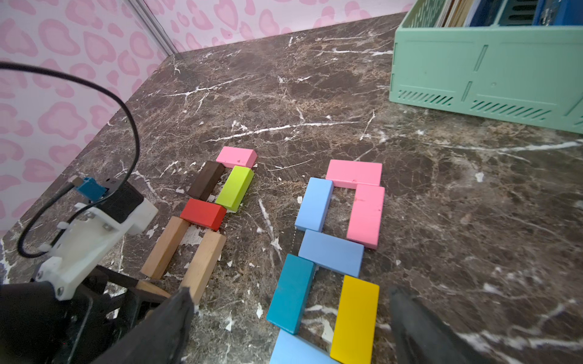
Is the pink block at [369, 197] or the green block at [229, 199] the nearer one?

The pink block.

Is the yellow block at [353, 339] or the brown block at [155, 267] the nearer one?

The yellow block.

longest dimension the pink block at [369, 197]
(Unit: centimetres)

Looks like 6.0 centimetres.

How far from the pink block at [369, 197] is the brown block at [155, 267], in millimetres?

I get 275 millimetres.

